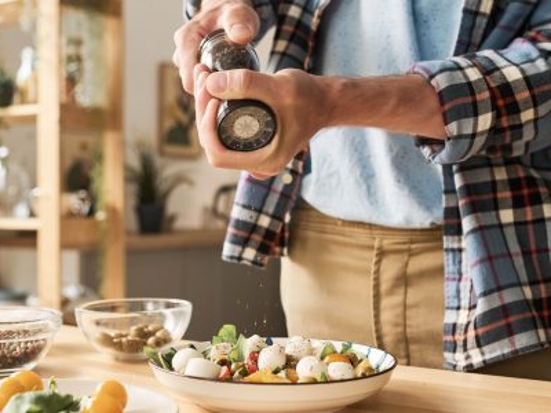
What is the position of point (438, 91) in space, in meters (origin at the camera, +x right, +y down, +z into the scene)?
(0.19, -0.14, 1.01)

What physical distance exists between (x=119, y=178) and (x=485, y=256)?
2169 mm

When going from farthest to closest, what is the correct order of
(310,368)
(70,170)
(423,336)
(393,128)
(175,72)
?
(175,72)
(70,170)
(423,336)
(393,128)
(310,368)

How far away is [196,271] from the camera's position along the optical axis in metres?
4.02

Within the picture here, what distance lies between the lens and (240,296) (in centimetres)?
468

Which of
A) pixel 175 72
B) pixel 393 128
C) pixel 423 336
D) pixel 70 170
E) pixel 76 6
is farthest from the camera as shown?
pixel 175 72

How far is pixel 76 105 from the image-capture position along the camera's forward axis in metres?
2.98

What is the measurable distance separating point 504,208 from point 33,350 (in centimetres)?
64

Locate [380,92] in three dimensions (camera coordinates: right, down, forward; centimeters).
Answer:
(12, -13, 95)

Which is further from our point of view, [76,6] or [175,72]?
[175,72]

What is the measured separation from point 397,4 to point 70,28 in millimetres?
2101

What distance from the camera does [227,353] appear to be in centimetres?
85

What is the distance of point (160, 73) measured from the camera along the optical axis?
429 centimetres

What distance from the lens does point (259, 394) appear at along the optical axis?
714mm

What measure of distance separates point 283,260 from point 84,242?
1.77m

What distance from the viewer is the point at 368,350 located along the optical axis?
88 cm

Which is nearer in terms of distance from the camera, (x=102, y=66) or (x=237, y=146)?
(x=237, y=146)

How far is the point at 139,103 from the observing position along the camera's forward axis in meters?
4.22

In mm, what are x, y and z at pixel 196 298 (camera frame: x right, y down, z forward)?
(-381, 440, 4061)

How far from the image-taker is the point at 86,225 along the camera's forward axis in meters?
3.06

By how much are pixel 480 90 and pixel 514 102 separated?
0.18ft

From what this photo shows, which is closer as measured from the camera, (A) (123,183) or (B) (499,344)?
(B) (499,344)

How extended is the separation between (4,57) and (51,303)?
1.32m
